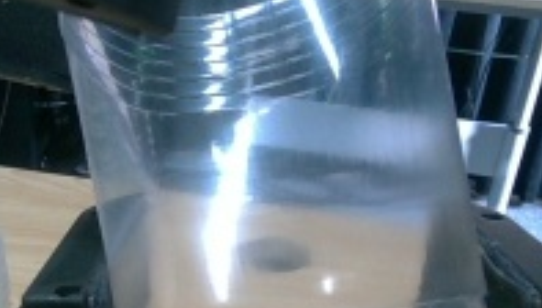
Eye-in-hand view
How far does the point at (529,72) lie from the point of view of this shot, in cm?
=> Relative to the camera, the point at (529,72) sits at a depth of 156.4 cm.
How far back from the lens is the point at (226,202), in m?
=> The distance from the camera to the point at (226,202) is 0.074 m.
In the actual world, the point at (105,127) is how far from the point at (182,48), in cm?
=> The 3D distance between the point at (105,127) and the point at (182,48) comes to 1.4 cm.
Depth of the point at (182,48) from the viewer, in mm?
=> The point at (182,48) lies at roughly 75 mm from the camera.
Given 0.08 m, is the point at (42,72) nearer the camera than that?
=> no
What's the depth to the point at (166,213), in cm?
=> Looking through the camera, the point at (166,213) is about 7.4 cm away.
